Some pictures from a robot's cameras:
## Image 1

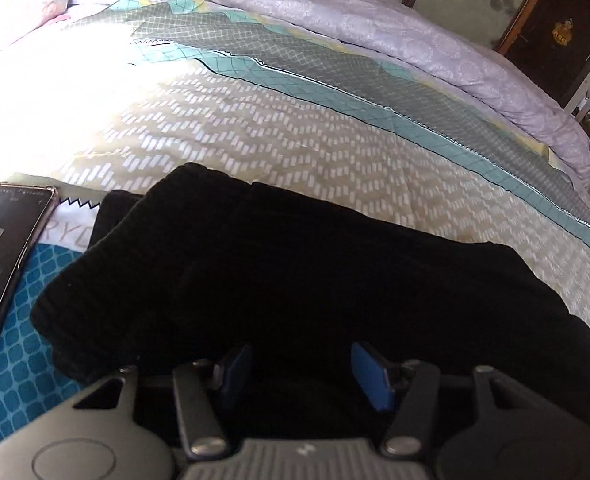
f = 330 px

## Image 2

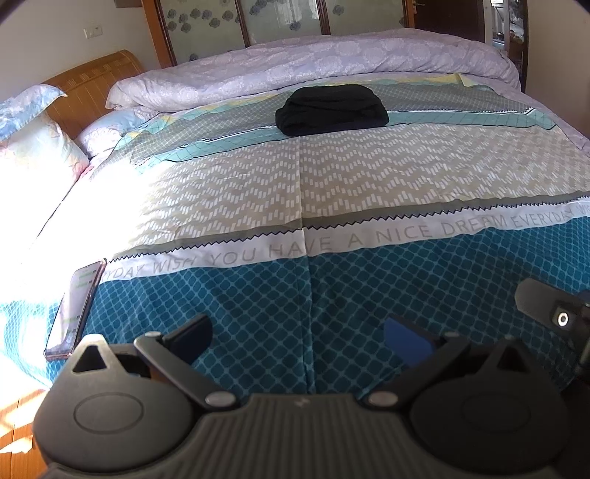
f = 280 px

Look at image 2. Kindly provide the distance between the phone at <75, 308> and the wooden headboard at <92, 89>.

143.8 cm

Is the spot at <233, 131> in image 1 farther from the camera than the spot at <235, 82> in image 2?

no

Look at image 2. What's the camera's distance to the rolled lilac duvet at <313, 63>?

87.1 cm

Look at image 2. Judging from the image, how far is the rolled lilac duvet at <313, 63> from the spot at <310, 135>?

62.4 cm

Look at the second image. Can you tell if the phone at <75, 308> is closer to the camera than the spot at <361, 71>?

yes

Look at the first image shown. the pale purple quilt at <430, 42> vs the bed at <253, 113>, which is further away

the pale purple quilt

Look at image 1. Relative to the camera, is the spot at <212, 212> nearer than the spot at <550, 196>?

yes

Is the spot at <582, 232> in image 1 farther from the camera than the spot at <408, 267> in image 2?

yes

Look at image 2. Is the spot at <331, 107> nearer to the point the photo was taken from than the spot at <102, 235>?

no

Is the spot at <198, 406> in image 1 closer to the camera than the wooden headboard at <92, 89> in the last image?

yes

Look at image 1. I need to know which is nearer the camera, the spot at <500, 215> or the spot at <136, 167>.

the spot at <136, 167>

